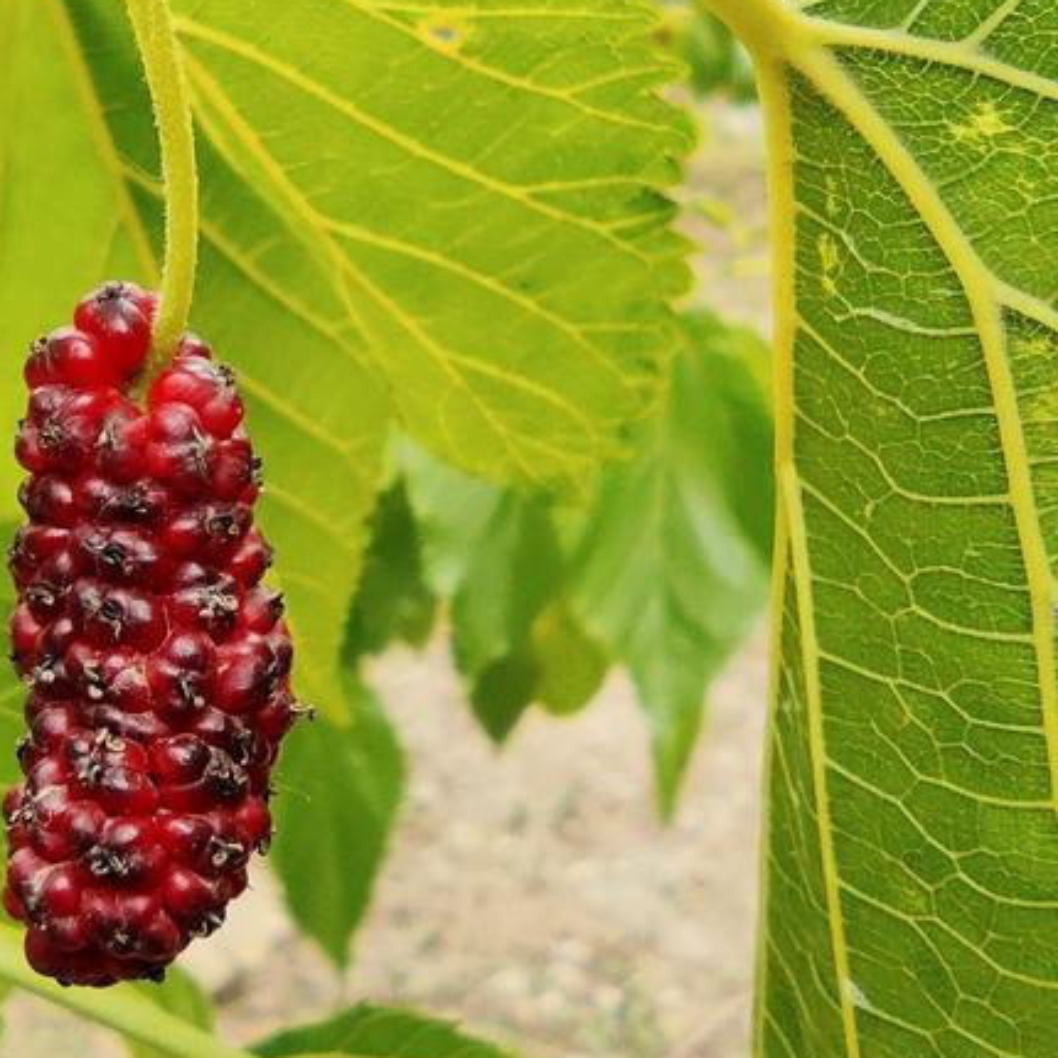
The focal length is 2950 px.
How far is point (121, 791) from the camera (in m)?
0.122
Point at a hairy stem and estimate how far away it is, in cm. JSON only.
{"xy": [146, 35], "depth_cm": 11.7}
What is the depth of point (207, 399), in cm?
12.8
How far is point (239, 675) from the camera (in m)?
0.125
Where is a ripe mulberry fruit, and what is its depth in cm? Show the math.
Position in the image: (136, 653)
Edge pixels: (136, 289), (136, 973)
Size in the image = 973 - 289 = 684 px
Real size ~ 2.9 cm
Distance from the camera = focal length * real size / size in the image = 2950 * 2.9 / 684 = 12.5 cm
